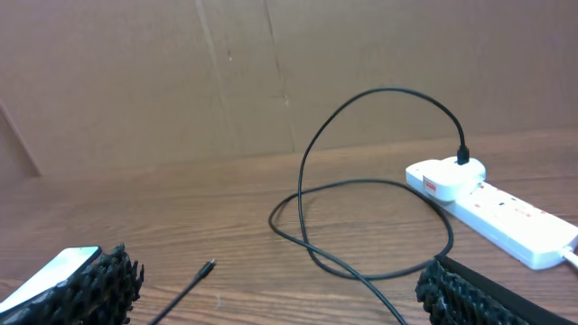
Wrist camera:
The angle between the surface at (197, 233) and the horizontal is 0 degrees.
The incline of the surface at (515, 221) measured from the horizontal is 5 degrees.
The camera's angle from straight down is 65 degrees.
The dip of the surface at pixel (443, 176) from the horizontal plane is 14 degrees.
